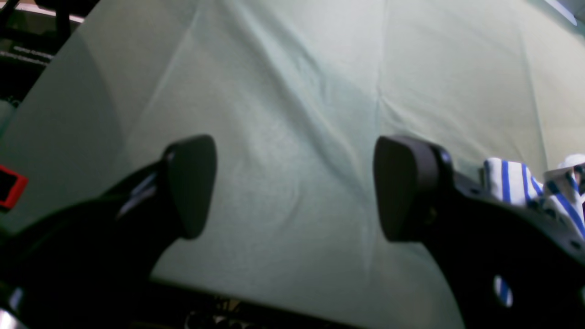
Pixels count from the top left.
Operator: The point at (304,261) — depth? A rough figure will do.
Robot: The range from the camera to the point at (304,261) is 9 inches.
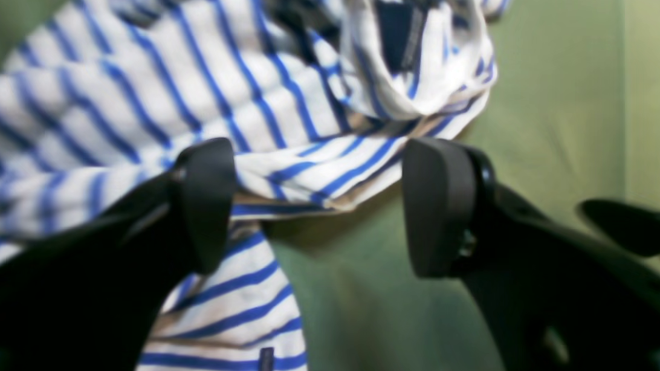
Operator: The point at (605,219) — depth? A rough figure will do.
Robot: The range from the camera to the point at (605,219) is 8 inches.
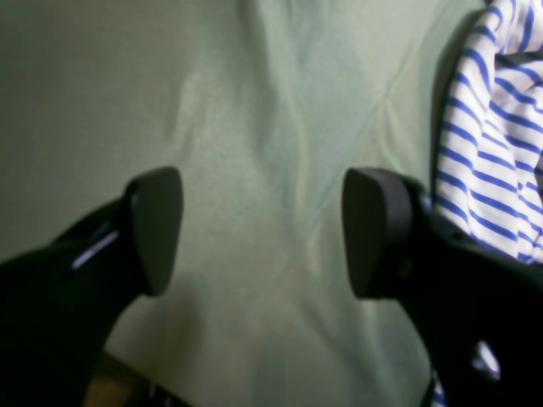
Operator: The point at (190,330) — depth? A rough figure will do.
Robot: The range from the camera to the point at (190,330) is 7 inches.
